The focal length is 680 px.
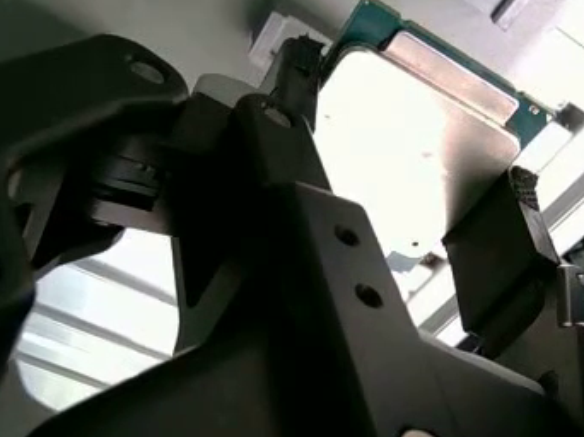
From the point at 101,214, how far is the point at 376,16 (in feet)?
0.25

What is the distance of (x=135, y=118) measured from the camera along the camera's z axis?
0.344 feet

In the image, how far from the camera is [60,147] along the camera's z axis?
92mm

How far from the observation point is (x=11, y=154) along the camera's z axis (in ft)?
0.27

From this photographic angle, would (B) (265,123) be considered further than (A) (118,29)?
No

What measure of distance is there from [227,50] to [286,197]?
13.9cm

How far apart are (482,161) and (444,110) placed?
0.049ft

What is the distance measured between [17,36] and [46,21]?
0.039 ft

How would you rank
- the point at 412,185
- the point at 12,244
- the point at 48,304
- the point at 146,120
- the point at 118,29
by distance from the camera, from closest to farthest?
the point at 12,244 → the point at 146,120 → the point at 412,185 → the point at 118,29 → the point at 48,304

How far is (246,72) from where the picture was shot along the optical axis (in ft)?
0.74

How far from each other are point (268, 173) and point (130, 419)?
0.04 m

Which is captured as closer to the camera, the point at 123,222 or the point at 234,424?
the point at 234,424

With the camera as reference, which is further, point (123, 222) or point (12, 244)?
point (123, 222)

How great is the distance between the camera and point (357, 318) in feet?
0.26

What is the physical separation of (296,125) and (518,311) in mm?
56

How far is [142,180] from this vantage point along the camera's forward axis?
0.380 feet

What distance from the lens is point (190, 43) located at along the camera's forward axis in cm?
22.2

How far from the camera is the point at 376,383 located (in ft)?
0.23

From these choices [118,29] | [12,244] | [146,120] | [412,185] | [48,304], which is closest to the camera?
[12,244]

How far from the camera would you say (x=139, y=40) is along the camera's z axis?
0.22 metres

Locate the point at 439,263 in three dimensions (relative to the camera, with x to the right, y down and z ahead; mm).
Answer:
(62, 19, 281)

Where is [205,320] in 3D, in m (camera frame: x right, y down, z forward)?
(-0.013, 0.016, 0.107)

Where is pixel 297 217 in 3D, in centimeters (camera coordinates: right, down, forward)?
(0.1, 0.0, 9.1)
